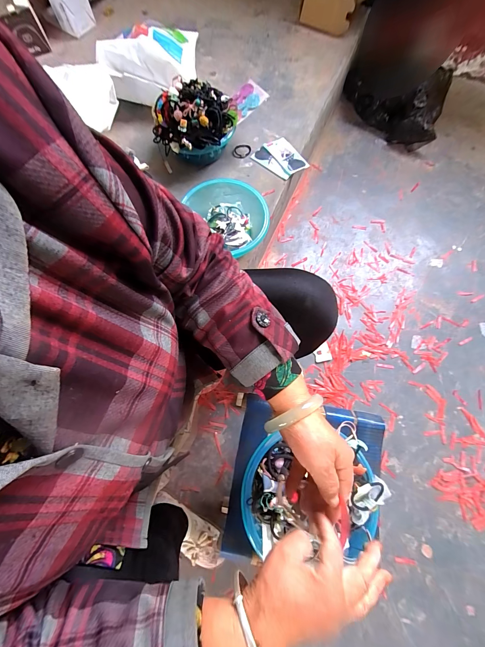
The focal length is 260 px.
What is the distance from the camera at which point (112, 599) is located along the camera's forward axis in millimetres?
239

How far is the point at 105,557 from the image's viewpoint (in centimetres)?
30.4

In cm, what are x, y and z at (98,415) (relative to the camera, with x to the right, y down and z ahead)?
(-11.3, 7.2, 19.5)

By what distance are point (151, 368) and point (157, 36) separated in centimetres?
110.3

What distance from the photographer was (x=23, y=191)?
14.1cm

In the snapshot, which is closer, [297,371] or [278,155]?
[297,371]

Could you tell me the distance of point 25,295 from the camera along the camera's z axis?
0.456 ft

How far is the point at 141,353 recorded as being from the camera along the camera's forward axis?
0.227m

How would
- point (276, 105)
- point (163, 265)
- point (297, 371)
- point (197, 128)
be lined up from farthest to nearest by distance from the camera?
point (276, 105) > point (197, 128) > point (297, 371) > point (163, 265)

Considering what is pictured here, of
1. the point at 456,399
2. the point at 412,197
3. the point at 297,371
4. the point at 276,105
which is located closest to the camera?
the point at 297,371

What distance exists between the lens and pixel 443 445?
74.7 cm

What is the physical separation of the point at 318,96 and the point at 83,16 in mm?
971

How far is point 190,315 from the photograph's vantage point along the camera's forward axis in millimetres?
317

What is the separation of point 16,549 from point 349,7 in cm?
154.6

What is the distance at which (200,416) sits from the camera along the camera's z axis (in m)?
0.745

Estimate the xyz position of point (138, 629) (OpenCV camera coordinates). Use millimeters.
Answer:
(-90, 262, 212)

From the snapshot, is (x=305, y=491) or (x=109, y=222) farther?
(x=305, y=491)

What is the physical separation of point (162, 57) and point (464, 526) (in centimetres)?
155.1

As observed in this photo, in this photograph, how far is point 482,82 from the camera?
1.138m

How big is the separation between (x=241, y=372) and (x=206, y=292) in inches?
4.07

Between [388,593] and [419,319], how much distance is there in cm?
75.0

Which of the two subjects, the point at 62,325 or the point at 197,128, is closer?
the point at 62,325

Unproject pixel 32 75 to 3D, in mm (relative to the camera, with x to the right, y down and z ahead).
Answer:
(-112, -132, 137)
